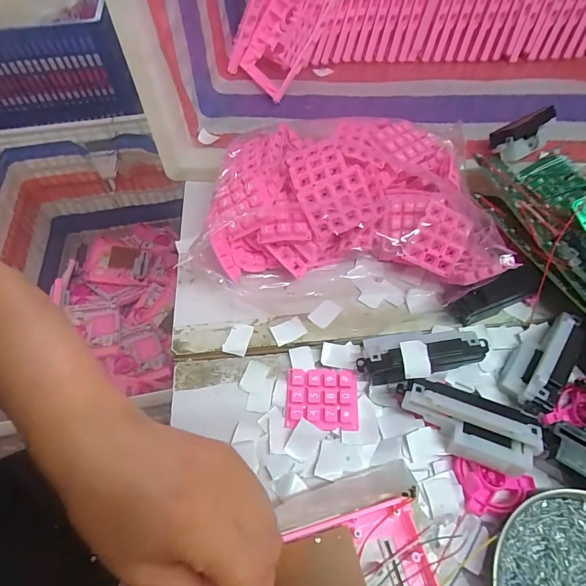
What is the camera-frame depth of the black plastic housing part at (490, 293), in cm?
34.0
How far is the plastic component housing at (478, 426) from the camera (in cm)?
28.0
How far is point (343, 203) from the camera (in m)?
0.337
